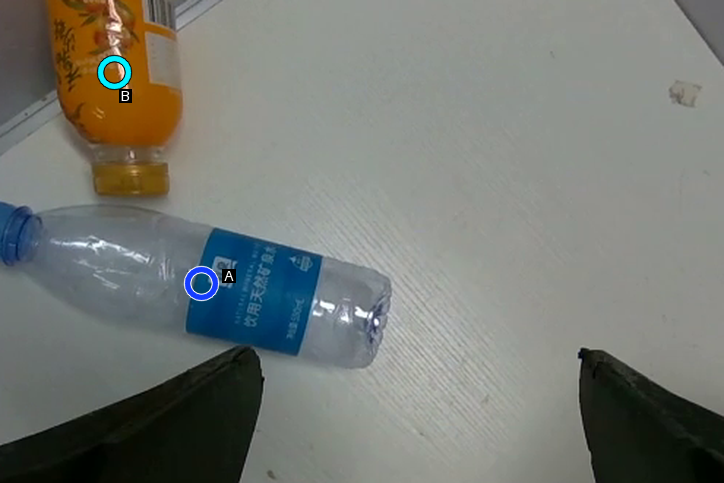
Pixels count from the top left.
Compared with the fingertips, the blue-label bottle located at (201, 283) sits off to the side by 0.122 m left.
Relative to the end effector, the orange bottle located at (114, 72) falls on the left.
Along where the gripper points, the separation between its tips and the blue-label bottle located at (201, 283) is 0.116 m.
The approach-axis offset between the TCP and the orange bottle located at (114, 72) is 0.198 m.
